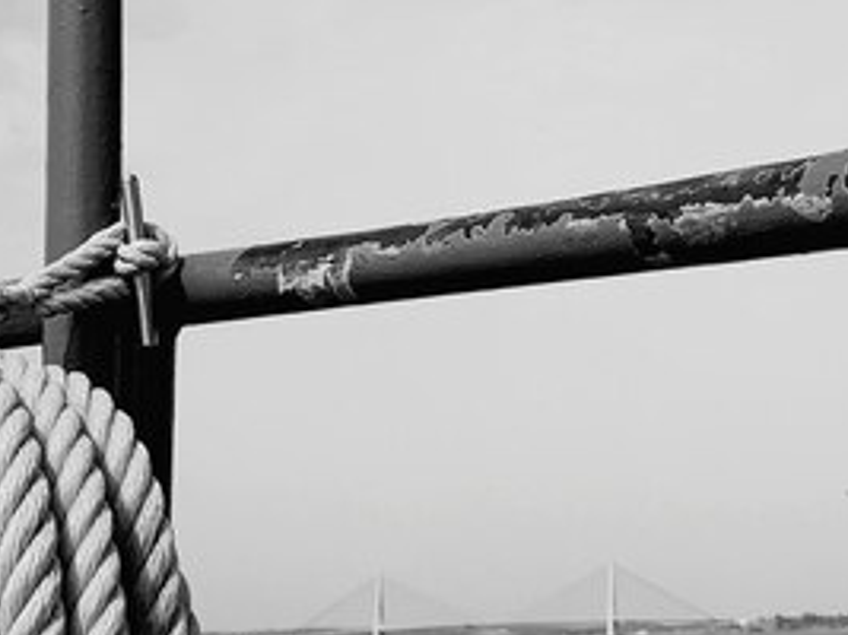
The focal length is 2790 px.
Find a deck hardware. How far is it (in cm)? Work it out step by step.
Position in the image: (138, 277)
Opposite edges: (128, 173), (150, 347)
Size in the image = sqrt((150 - 128)^2 + (347 - 173)^2) = 175 px
Real size ≈ 11.5 cm
Distance = focal length * real size / size in the image = 2790 * 11.5 / 175 = 183.3 cm
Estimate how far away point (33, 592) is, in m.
1.583
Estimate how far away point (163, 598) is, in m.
1.650
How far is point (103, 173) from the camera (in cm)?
190.7
